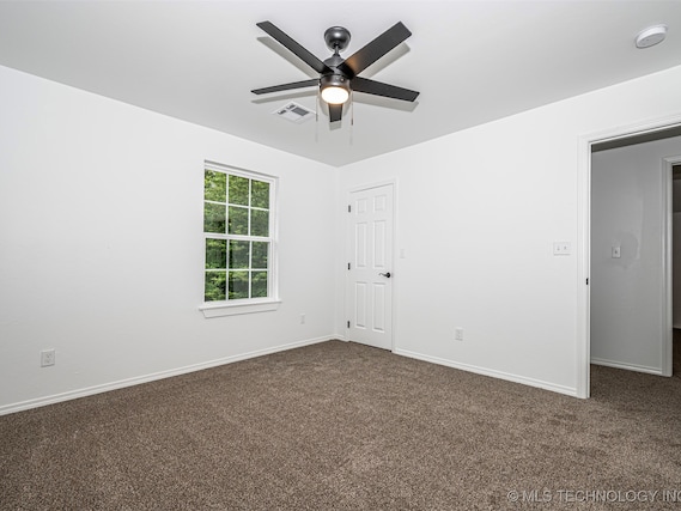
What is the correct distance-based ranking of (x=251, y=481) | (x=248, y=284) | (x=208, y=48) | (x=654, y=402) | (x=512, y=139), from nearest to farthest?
(x=251, y=481) → (x=208, y=48) → (x=654, y=402) → (x=512, y=139) → (x=248, y=284)

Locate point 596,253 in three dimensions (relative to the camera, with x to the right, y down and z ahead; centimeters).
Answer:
(278, -3, 380)

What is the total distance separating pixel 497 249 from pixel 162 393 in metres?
3.19

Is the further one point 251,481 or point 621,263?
point 621,263

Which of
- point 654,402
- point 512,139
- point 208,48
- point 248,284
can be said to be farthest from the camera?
point 248,284

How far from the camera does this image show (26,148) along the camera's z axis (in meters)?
2.58

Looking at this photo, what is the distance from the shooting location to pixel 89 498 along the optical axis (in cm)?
162

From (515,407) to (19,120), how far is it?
417cm

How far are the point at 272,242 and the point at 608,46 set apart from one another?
11.2ft

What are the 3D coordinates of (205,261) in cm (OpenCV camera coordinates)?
(-138, 6, 360)

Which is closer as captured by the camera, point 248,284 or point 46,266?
point 46,266

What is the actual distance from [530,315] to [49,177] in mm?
4051

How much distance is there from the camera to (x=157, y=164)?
3226 millimetres

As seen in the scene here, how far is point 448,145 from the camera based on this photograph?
3703mm

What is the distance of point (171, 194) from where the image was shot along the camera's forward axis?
131 inches

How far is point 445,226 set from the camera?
3.71 meters

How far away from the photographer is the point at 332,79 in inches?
79.0

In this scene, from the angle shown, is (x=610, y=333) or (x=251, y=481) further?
(x=610, y=333)

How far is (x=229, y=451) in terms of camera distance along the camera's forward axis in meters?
2.01

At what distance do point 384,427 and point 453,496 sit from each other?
698mm

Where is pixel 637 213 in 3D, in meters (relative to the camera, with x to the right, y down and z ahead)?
(2.97, -0.42, 3.50)

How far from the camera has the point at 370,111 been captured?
316cm

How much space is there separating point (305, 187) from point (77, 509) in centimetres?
364
